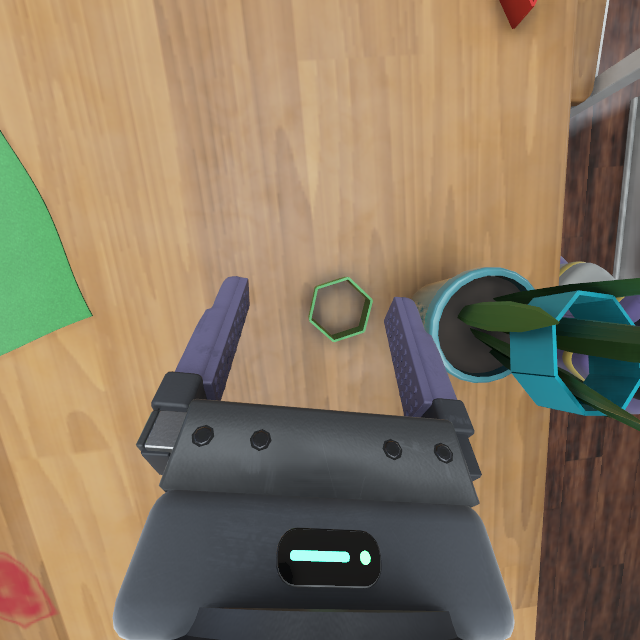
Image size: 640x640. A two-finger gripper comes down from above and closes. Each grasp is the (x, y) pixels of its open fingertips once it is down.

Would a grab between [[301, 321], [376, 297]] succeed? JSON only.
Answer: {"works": true}

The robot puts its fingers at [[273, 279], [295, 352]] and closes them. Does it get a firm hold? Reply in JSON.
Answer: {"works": false, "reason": "misses"}

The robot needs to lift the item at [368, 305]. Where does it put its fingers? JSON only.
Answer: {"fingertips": [[311, 336], [366, 278]]}

